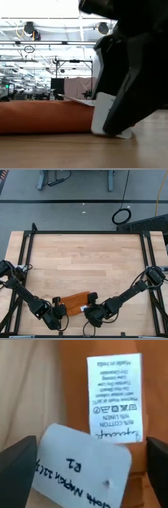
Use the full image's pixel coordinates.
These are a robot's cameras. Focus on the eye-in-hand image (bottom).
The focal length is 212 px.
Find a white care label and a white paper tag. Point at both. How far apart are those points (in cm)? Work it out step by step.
White care label: at (114, 396), depth ≈ 10.3 cm
White paper tag: at (84, 478), depth ≈ 9.3 cm
Offset across the image ≈ 3.9 cm
Depth offset = 10.3 - 9.3 = 1.0 cm
Distance = sqrt(offset across the image^2 + depth offset^2) = sqrt(3.9^2 + 1.0^2) = 4.0 cm
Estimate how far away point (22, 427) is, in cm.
11.4
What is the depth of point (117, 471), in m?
0.089
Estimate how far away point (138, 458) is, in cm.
10.0
